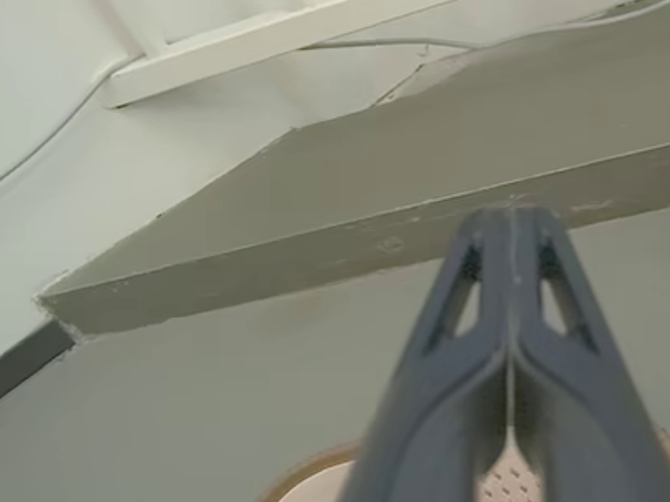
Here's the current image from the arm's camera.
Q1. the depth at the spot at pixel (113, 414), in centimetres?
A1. 95.3 centimetres

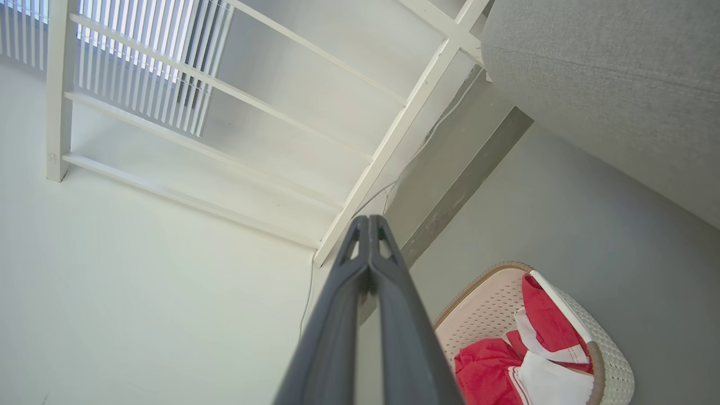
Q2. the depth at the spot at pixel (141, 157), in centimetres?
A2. 88.1 centimetres

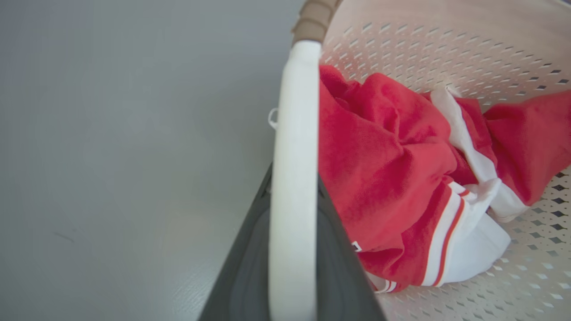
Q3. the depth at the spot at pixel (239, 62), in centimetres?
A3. 23.7 centimetres

